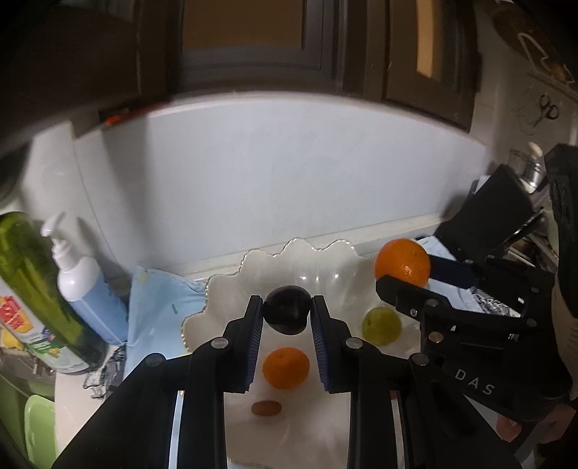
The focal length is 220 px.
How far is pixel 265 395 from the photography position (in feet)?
0.618

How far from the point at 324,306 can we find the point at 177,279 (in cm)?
21.5

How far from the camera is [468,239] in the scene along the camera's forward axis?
328mm

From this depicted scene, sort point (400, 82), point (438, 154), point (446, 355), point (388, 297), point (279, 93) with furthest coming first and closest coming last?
point (438, 154), point (400, 82), point (279, 93), point (388, 297), point (446, 355)

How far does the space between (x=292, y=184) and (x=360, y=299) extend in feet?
0.569

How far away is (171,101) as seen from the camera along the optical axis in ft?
0.592

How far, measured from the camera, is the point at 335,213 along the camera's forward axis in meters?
0.310

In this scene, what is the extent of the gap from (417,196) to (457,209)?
225 millimetres

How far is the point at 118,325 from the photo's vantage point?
0.670ft

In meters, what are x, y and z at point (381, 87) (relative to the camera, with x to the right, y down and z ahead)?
(0.154, -0.255, 0.268)

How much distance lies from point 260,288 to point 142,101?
253 mm

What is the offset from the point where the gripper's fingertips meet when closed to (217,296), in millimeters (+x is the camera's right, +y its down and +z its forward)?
(-76, 22, 103)

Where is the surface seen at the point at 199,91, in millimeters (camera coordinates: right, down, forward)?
(-116, -206, 228)

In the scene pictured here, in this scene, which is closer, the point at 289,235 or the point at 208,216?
the point at 208,216

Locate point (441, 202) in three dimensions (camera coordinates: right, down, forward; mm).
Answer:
(348, -96, 402)

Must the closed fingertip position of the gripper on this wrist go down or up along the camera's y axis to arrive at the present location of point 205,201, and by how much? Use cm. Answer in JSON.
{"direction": "up", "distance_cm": 8.3}

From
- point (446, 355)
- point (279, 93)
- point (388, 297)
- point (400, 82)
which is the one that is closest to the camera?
point (446, 355)

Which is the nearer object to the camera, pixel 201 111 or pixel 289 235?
pixel 201 111

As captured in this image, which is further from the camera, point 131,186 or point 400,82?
point 400,82

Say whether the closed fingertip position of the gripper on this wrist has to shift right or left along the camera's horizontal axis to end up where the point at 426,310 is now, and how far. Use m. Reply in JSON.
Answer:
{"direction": "right", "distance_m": 0.071}

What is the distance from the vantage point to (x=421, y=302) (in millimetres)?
106

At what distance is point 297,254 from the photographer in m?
0.295

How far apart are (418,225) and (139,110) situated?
0.491m

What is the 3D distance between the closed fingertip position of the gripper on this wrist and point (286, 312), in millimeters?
19

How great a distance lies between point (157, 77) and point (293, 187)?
0.667ft

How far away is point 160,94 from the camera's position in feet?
0.540

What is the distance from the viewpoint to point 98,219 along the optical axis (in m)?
0.185
